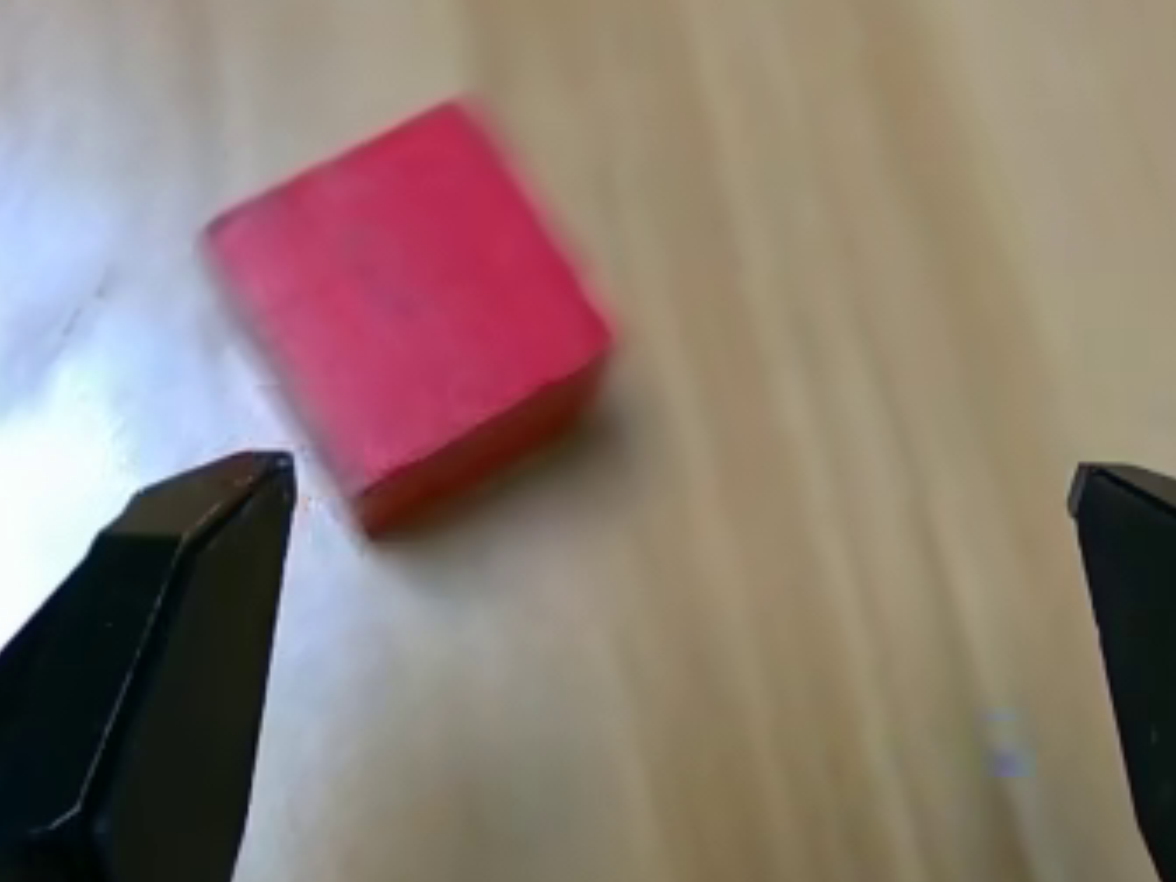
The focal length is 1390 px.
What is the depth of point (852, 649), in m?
0.198
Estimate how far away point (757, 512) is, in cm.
20.3
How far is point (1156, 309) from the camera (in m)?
0.218
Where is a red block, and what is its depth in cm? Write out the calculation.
Position in the image: (428, 327)
Opposite edges: (285, 387), (547, 232)
Size in pixels = sqrt((547 - 285)^2 + (387 - 232)^2) = 304 px
Actual size ≈ 3.9 cm
Distance = focal length * actual size / size in pixels = 1390 * 3.9 / 304 = 17.8 cm
